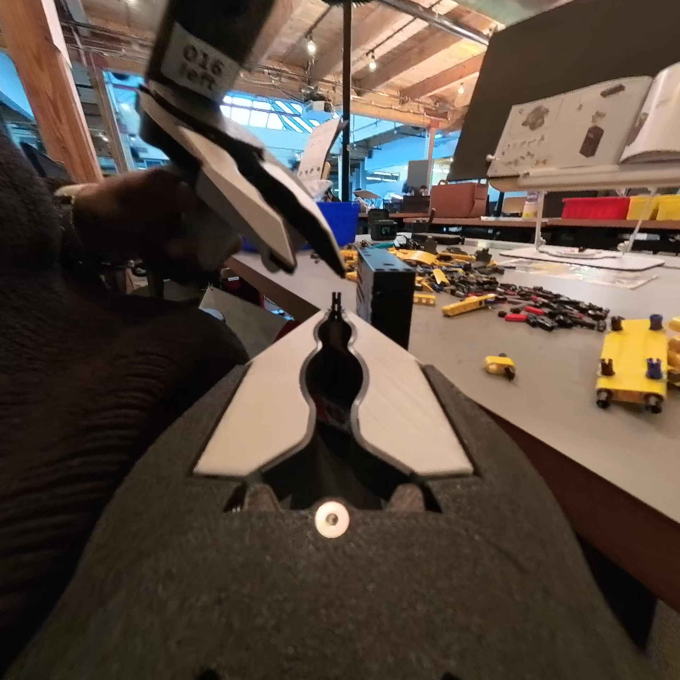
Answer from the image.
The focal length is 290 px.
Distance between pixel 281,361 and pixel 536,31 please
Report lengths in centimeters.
About 78.1 centimeters.
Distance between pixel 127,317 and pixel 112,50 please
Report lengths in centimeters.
About 698.0 centimeters.
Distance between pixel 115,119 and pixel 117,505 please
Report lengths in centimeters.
About 695.0 centimeters.
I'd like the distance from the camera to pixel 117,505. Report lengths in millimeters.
Roughly 58 millimeters.
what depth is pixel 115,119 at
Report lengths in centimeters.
Roughly 469.9 centimeters.
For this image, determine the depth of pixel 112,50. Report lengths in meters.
That's 4.371 meters.
